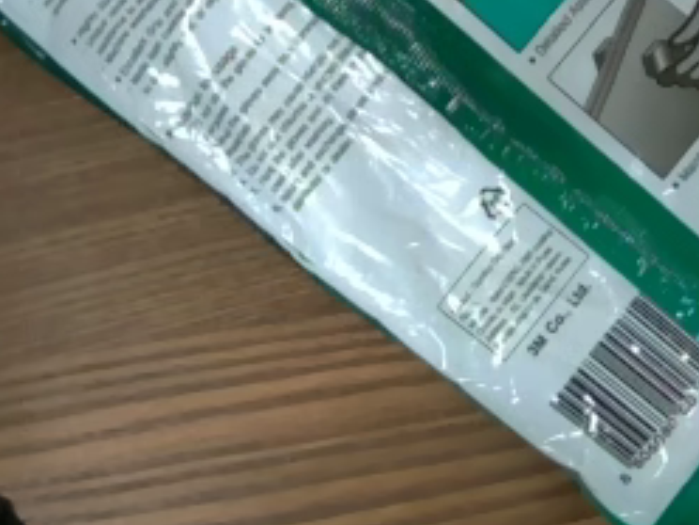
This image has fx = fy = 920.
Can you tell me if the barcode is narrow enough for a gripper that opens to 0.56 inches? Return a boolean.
False
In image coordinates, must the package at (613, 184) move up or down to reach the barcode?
Down
